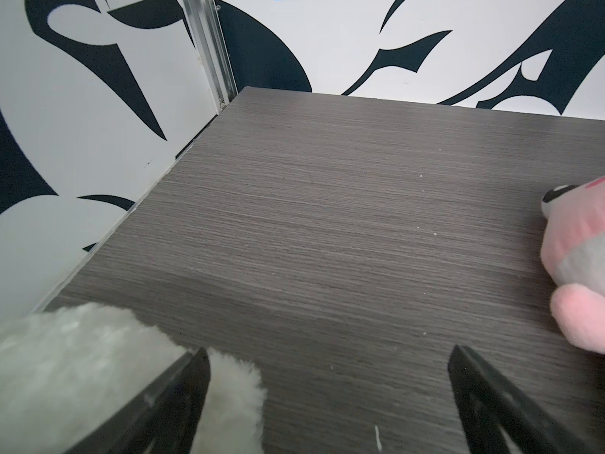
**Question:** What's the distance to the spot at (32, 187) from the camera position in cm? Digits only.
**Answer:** 25.0

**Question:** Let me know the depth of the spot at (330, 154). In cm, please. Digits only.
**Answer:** 29.8

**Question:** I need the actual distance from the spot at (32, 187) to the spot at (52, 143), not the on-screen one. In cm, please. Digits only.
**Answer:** 4.2

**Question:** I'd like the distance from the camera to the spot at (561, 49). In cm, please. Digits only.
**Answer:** 27.9

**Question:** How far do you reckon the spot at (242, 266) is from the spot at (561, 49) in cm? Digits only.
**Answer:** 44.4

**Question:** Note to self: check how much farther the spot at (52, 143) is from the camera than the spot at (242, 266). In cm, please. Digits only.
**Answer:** 4.8

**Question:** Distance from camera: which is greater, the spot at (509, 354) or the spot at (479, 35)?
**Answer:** spot at (479, 35)

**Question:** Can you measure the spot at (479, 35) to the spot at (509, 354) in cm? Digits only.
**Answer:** 34.9

